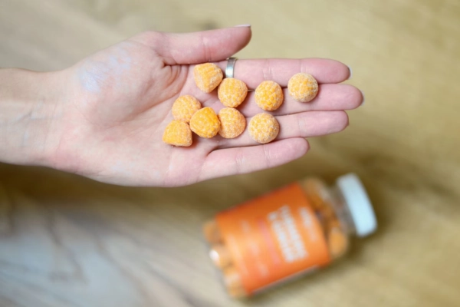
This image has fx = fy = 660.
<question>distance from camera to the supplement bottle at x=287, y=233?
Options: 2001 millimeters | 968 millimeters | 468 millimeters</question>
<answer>468 millimeters</answer>
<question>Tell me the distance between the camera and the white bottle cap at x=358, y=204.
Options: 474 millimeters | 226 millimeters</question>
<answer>474 millimeters</answer>
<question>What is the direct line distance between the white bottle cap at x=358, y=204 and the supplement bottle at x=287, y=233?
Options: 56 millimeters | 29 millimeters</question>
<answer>56 millimeters</answer>
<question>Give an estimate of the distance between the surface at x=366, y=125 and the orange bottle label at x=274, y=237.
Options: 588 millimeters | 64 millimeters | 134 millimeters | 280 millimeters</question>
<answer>134 millimeters</answer>
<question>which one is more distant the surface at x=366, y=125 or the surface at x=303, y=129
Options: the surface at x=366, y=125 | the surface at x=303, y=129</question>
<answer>the surface at x=366, y=125</answer>
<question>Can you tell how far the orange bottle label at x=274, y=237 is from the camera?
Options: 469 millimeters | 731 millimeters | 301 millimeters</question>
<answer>469 millimeters</answer>
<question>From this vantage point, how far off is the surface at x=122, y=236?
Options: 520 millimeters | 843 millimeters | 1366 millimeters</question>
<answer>520 millimeters</answer>
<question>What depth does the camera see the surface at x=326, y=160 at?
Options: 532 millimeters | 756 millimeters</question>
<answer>532 millimeters</answer>
